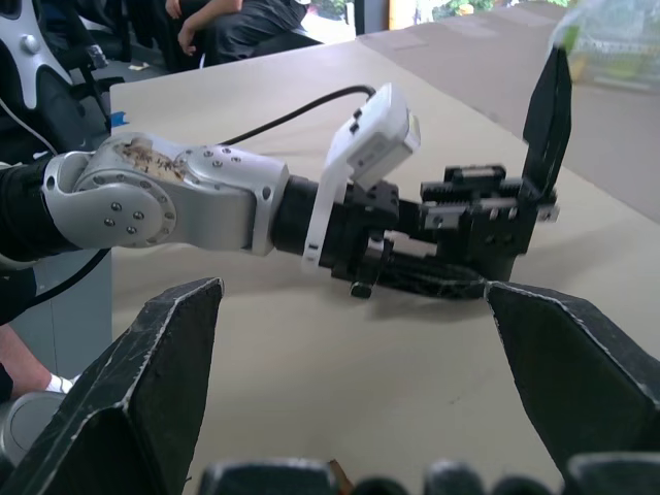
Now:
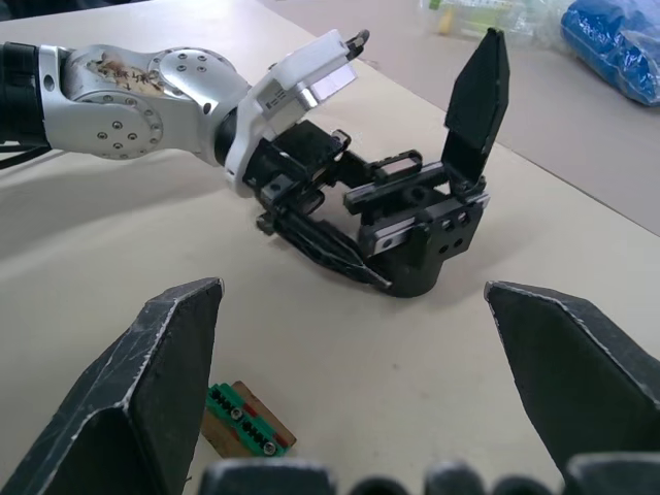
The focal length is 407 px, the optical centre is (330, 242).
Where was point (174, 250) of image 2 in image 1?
[284, 310]
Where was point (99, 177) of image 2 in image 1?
hidden
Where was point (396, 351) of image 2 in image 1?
[510, 461]
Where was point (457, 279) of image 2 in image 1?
hidden
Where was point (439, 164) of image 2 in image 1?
moved
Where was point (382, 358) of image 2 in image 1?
[493, 467]
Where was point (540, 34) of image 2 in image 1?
out of view
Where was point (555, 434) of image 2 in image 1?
on the gripper
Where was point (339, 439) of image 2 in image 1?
out of view
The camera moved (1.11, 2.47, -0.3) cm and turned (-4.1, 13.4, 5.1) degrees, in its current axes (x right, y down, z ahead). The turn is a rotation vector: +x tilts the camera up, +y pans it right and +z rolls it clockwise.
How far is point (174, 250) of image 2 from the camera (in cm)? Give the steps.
Same point in image 1: (284, 310)
Lens distortion: small
Corrected for the turn = (284, 310) rotated by (4.1, -13.4, -5.1) degrees = (190, 291)
Parallax in y = 291 - 250 = 41 px
Pixels from centre = 291 - 242 = 49 px
Depth = (focal length * move down - pixels from centre * move ahead) / parallax = (407 * 2.47 - 49 * (-0.3)) / 41 = (1005.29 - (-14.7)) / 41 = 1019.99 / 41 = 24.9 cm
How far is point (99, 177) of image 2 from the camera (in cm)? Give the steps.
Same point in image 1: hidden, so can't triangulate
Estimated depth ≈ 29.2 cm
